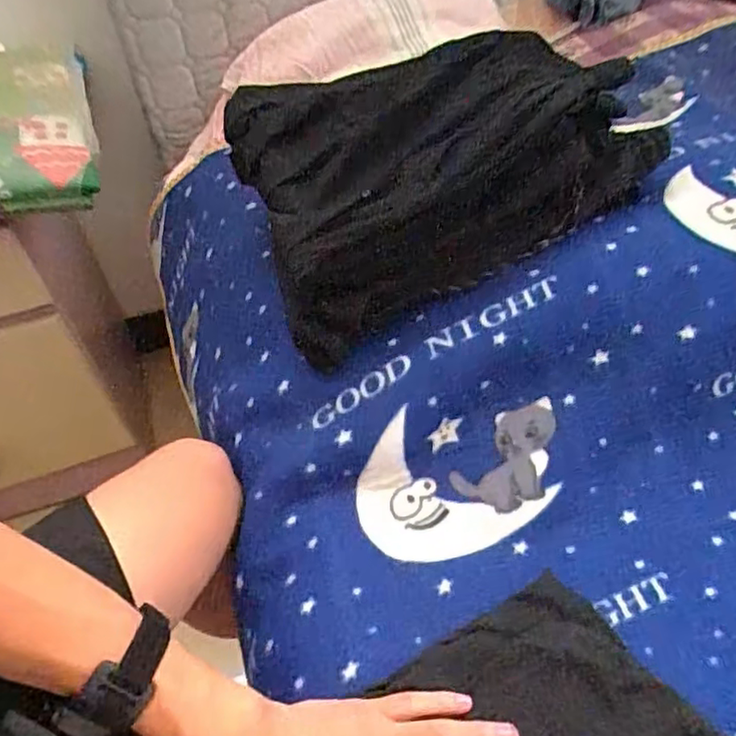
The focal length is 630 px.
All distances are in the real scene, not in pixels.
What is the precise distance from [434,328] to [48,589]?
0.356m

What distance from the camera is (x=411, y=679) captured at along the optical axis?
1.403 feet

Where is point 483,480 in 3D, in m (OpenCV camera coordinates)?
(0.100, 0.097, 0.541)

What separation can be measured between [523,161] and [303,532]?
39.6 centimetres

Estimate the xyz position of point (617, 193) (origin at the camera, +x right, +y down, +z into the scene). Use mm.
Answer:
(244, -171, 613)

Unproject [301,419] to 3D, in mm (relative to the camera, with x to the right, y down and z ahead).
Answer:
(-61, 47, 575)

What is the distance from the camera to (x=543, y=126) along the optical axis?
1.956 ft

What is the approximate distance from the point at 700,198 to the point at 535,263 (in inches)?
7.77

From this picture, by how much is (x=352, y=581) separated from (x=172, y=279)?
53.0 cm

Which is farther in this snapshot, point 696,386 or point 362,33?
point 362,33

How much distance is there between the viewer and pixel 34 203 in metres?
0.770

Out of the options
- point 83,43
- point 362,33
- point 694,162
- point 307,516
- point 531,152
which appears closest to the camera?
point 307,516

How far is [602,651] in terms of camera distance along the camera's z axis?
419 millimetres

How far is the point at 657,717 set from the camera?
392 millimetres

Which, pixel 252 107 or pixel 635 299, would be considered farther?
pixel 252 107

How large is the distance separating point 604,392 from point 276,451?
0.982 ft

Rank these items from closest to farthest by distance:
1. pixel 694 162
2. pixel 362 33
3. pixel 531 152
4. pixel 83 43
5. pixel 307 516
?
1. pixel 307 516
2. pixel 531 152
3. pixel 694 162
4. pixel 362 33
5. pixel 83 43

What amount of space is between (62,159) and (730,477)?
824 mm

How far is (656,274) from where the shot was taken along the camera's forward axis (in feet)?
1.852

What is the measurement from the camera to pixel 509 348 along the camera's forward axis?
55.3cm

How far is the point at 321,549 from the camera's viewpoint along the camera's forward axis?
1.712 feet

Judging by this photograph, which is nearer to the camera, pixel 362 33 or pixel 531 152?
pixel 531 152

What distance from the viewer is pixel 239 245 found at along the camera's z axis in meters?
0.749
